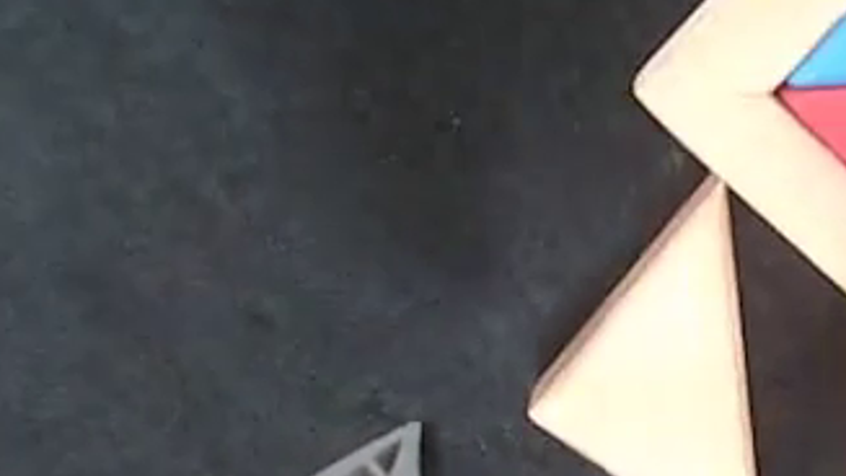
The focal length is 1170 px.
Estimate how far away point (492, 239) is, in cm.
13.1
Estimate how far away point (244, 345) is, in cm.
13.9
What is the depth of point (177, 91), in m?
0.129
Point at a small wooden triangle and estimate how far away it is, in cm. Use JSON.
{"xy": [645, 389], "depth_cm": 13.3}
